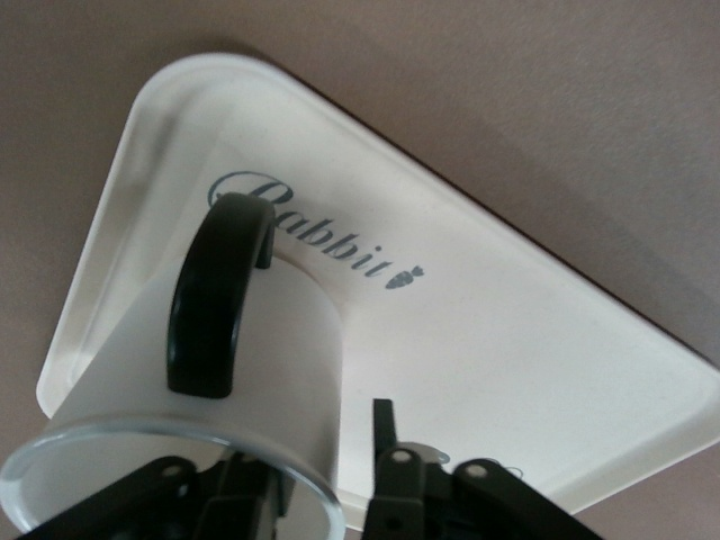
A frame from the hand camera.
What's the biggest dimension of the black loop handle? 5.2 cm
I need the width of the black loop handle. 1.4 cm
I need to know which of the tray and the black loop handle is farther from the camera. The tray
